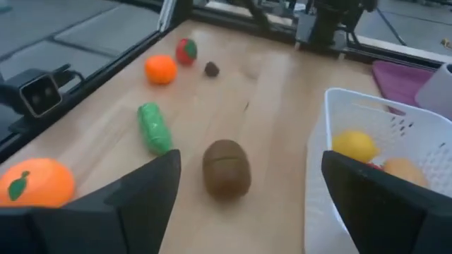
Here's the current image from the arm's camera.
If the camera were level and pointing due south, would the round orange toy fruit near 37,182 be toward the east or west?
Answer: east
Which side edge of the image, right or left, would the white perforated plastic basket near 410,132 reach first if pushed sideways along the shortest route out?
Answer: right
